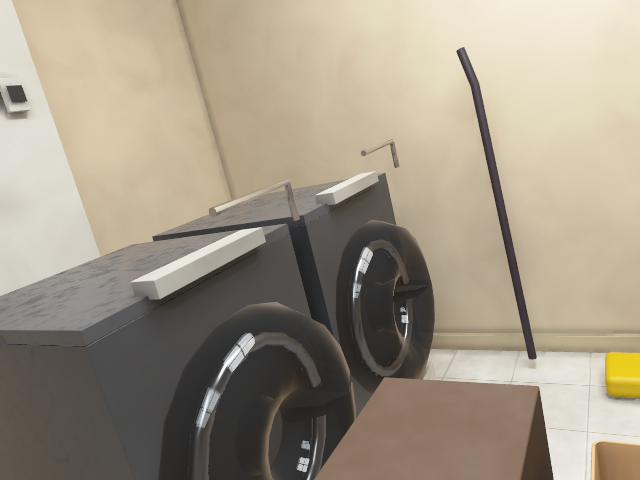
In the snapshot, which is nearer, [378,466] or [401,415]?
[378,466]

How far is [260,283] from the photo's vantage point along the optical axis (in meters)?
1.257

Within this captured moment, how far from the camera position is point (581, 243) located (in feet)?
6.976

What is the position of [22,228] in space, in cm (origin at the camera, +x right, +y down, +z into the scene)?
(-110.3, -4.3, 184.3)

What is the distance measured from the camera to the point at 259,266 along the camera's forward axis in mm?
1259

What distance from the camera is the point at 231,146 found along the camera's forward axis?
9.367ft

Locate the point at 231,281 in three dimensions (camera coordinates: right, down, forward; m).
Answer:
(-0.207, 0.097, 1.165)

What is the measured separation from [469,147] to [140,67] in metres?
1.648

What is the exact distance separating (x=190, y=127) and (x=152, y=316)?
1972 mm

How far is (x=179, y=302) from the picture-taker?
102.5 centimetres

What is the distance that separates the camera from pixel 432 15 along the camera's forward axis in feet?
7.000

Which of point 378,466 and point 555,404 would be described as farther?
point 555,404

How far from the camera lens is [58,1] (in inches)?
84.17

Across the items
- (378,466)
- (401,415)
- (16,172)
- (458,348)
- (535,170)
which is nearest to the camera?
(378,466)

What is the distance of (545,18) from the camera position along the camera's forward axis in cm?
194.2

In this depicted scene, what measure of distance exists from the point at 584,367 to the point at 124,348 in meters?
1.948

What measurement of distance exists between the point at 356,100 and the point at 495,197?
0.822 m

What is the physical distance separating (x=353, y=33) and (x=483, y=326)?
1.541 meters

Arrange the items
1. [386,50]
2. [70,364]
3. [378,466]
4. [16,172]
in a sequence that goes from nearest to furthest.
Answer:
1. [378,466]
2. [70,364]
3. [16,172]
4. [386,50]

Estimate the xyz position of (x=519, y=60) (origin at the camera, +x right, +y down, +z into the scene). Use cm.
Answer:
(81.4, -73.2, 202.8)

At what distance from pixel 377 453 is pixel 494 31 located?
2029 mm

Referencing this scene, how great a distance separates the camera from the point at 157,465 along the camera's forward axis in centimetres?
94.2

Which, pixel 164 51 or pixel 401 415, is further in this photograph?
pixel 164 51
